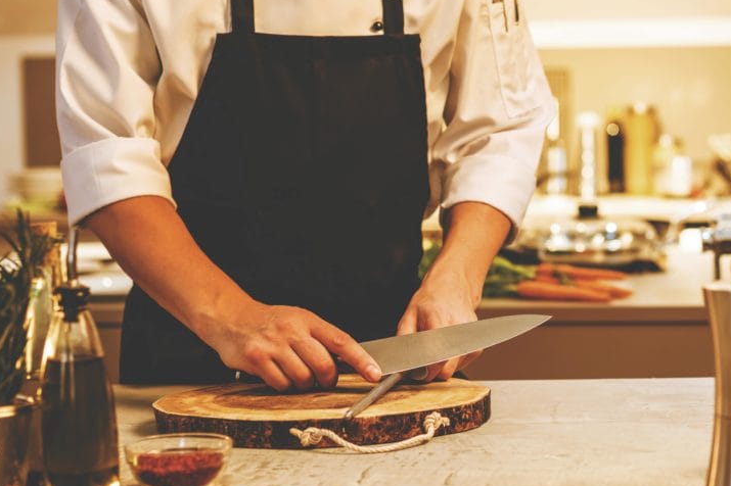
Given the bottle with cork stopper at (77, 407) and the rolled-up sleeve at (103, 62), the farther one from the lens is the rolled-up sleeve.
